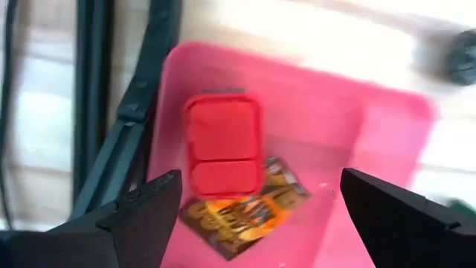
For the small red rectangular packet at (x=224, y=145) to get to the shallow pink plastic tray at (x=387, y=159), it must be dragged across the image to the right.
The horizontal direction the shallow pink plastic tray at (x=387, y=159) must move in the image to reach the orange-and-dark printed sachet at (x=245, y=208) is left.
Along the image's vertical axis, the orange-and-dark printed sachet at (x=245, y=208) is displaced from the shallow pink plastic tray at (x=387, y=159) in this direction: down.
Looking at the image, the small red rectangular packet at (x=224, y=145) is positioned relative to the orange-and-dark printed sachet at (x=245, y=208) in this vertical direction: up.
the depth move for the orange-and-dark printed sachet at (x=245, y=208) to reach the small red rectangular packet at (x=224, y=145), relative to the camera, is closer
the small red rectangular packet at (x=224, y=145) is the destination; in depth from the camera, the shallow pink plastic tray at (x=387, y=159) goes closer
